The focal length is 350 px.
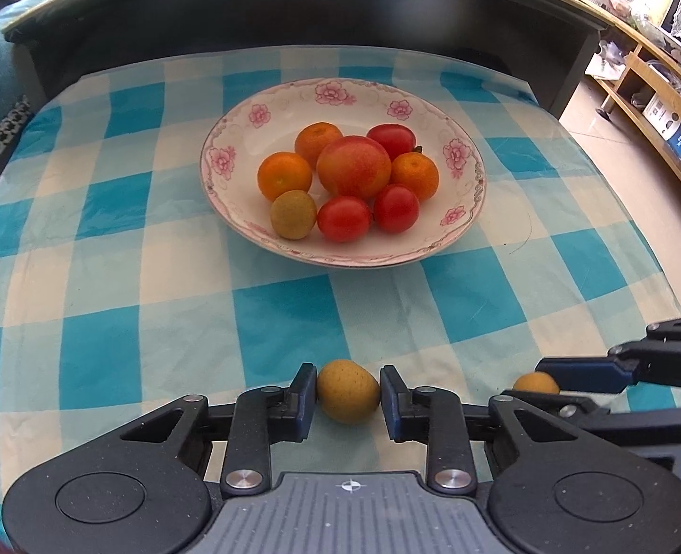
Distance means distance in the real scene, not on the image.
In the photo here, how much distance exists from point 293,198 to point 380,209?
0.050 m

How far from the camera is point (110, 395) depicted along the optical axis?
0.492 ft

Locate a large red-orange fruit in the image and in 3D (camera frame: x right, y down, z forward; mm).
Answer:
(354,166), at (8, -63, 194)

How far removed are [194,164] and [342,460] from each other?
22.2 centimetres

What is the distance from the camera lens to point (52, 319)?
0.537 ft

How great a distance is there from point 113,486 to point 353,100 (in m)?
0.289

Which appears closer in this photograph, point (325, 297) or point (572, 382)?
point (572, 382)

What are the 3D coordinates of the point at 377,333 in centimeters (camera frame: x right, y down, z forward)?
(2.0, 3.0, 18.8)

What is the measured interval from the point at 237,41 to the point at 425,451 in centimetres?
35.0

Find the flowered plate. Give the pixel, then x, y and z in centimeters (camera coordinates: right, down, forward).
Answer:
(455, 154), at (8.2, -8.9, 23.5)

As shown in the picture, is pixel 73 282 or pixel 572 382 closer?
pixel 572 382

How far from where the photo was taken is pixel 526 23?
0.280m

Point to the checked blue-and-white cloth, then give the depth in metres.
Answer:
(114, 266), 0.189 metres

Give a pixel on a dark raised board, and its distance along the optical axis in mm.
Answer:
(304,14), 256 mm

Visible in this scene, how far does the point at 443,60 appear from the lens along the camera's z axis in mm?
307

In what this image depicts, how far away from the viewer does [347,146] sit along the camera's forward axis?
198 mm

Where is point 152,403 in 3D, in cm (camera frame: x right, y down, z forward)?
(-9.6, 6.3, 15.3)

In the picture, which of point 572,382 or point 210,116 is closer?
point 572,382

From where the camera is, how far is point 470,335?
0.626ft

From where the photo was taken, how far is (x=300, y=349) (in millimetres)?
179

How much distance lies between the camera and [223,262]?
7.91 inches
